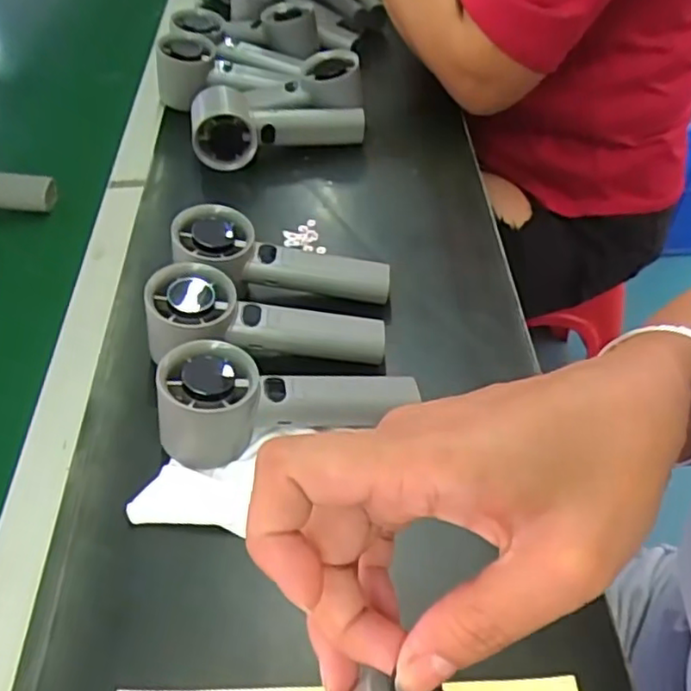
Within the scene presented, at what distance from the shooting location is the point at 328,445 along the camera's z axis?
0.173 meters

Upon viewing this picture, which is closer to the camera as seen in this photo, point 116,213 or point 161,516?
point 161,516

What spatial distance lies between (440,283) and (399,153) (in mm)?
153

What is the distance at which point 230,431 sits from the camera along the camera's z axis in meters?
0.400

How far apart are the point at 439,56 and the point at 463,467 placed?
517mm

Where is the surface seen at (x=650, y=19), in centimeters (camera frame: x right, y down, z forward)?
(28.4, -30.5, 61.6)

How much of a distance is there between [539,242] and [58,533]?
0.581 metres

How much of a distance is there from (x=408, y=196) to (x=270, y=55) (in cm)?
22.8

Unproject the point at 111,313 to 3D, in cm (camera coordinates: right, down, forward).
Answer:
(-17.1, -2.4, 48.1)

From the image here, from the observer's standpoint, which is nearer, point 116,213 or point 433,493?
point 433,493

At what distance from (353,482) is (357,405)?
0.239 metres

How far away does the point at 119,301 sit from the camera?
490mm

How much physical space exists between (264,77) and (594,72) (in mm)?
327

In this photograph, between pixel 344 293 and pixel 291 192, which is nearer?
pixel 344 293

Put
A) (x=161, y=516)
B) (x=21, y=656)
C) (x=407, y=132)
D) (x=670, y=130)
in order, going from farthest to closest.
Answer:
(x=670, y=130), (x=407, y=132), (x=161, y=516), (x=21, y=656)

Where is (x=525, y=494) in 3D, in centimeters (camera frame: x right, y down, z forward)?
(4.5, 3.8, 16.7)

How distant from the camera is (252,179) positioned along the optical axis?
0.603 m

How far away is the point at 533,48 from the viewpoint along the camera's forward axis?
647mm

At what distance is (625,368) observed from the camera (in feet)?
0.723

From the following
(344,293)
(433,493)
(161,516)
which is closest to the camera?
(433,493)

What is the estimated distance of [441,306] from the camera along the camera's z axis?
20.14 inches

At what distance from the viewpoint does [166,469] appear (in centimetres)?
39.1

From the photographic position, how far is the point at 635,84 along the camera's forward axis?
69.1 centimetres
